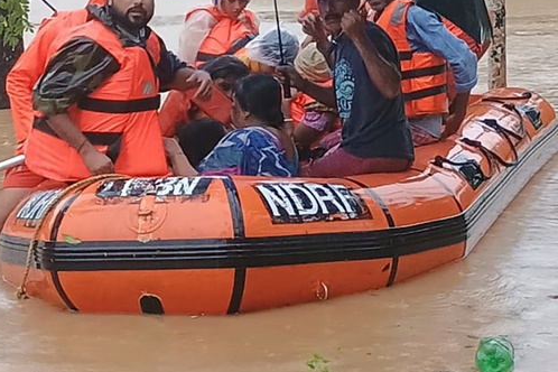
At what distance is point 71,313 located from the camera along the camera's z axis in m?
5.91

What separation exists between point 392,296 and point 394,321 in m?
0.30

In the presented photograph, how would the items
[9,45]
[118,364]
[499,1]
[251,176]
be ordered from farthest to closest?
[499,1], [251,176], [118,364], [9,45]

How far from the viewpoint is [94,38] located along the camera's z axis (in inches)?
244

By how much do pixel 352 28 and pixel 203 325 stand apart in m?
1.49

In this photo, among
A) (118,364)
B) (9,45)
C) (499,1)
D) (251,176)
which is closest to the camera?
(9,45)

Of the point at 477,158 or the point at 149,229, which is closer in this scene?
the point at 149,229

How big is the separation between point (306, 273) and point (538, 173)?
319cm

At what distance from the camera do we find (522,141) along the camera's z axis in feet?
26.7

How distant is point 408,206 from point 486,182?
1.02 meters

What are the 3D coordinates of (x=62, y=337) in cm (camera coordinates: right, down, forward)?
(-84, 59, 563)

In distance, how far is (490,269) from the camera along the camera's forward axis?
652 centimetres

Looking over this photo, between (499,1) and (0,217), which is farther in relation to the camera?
(499,1)

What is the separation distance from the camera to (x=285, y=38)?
26.6ft

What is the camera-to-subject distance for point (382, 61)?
6.33m

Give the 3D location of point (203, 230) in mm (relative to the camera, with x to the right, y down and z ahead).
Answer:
(-293, 171, 5603)

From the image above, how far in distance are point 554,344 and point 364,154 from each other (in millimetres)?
1504

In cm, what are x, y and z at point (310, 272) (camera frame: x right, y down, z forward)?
(13, 35, 583)

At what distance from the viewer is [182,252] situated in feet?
18.4

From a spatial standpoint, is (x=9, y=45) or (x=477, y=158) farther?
(x=477, y=158)

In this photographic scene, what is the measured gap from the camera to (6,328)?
19.1 ft

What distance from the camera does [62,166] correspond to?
250 inches

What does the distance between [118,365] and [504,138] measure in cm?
322
